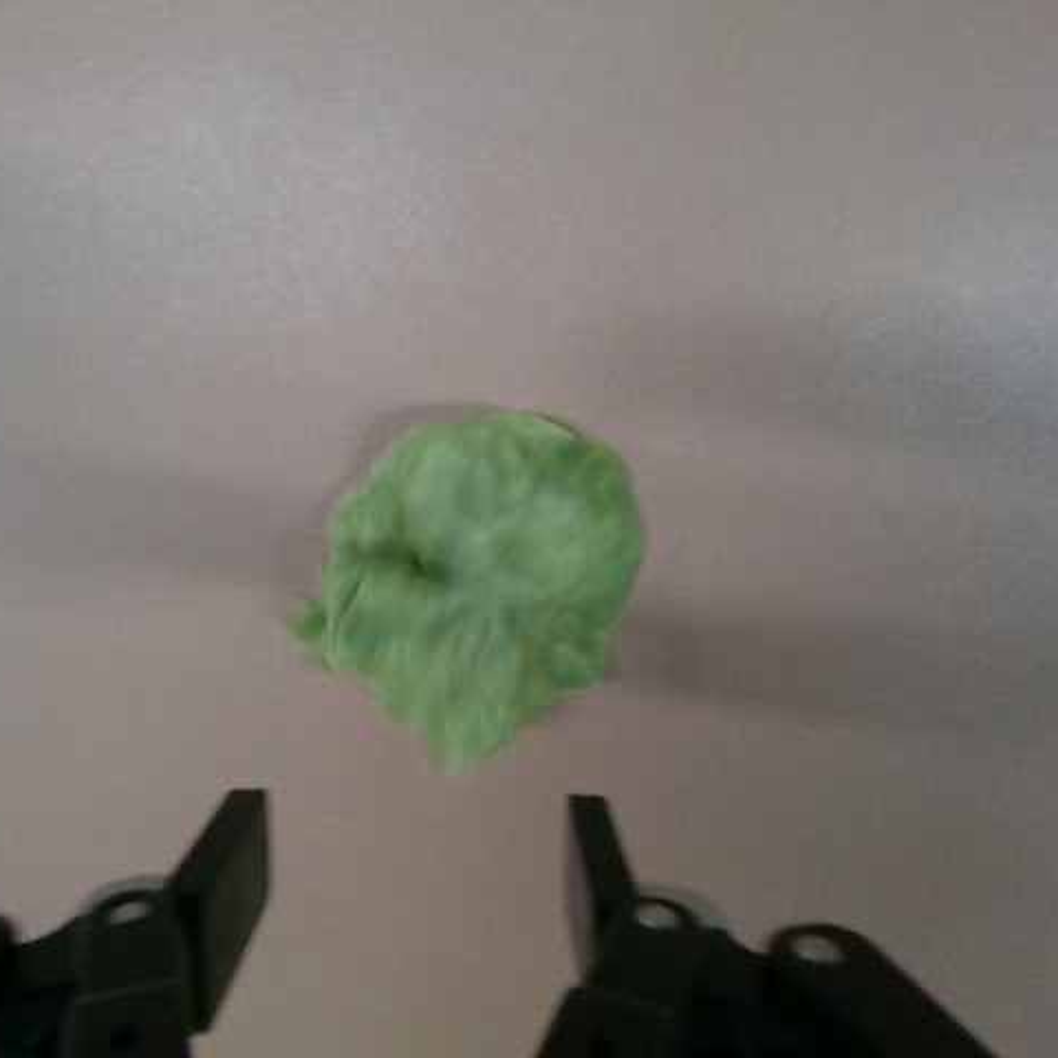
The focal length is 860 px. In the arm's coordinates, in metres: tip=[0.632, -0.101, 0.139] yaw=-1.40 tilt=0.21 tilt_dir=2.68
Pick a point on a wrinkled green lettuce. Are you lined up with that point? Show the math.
Wrinkled green lettuce: at (486, 556)
Where the gripper would land: (487, 621)
Error right in the picture ≈ 0.000 m
Error up in the picture ≈ 0.023 m
Picture right, in the arm's axes = (cos(yaw), sin(yaw)) = (cos(-1.40), sin(-1.40)) = (0.170, -0.985)
Picture up, in the arm's axes = (-sin(yaw), cos(yaw)) = (0.985, 0.170)
Move = error right × picture right + error up × picture up = 0.000 × (0.170, -0.985) + 0.023 × (0.985, 0.170) = (0.023, 0.004) m
Goal = tip + move = (0.632, -0.101) + (0.023, 0.004) = (0.655, -0.097) m
Distance to move = √(0.023² + 0.004²) = 0.023 m
Lined up (within 0.02 m)? 0.023 ≥ 0.02, so no
